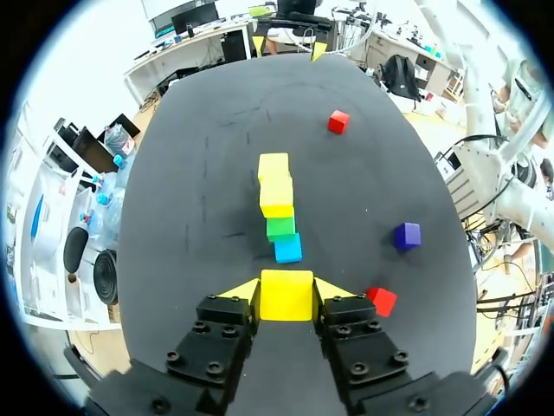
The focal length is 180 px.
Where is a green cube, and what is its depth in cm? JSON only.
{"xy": [281, 229], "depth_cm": 18.7}
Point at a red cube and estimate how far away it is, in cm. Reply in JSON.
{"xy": [339, 120], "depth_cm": 28.9}
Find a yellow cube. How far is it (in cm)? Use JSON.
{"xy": [295, 298], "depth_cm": 10.5}
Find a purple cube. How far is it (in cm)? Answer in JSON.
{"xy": [409, 233], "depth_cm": 20.8}
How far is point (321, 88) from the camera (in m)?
0.380
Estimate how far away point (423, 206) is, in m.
0.253
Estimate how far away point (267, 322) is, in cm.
20.3
